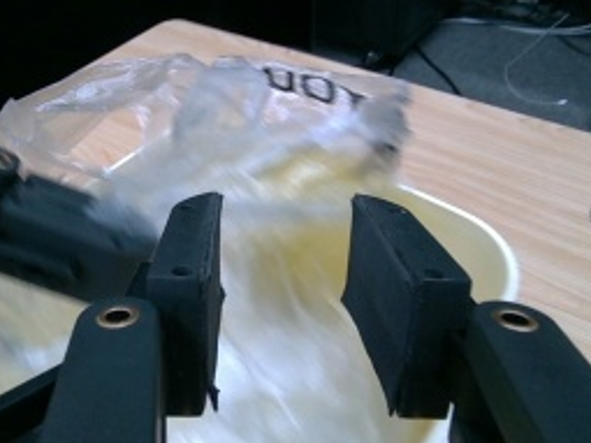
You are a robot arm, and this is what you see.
- point [464, 138] → point [112, 223] length (centimetres): 37.7
- depth at point [84, 209] (centimetres): 11.1
- point [84, 209] → point [40, 226] length (centimetres): 1.5
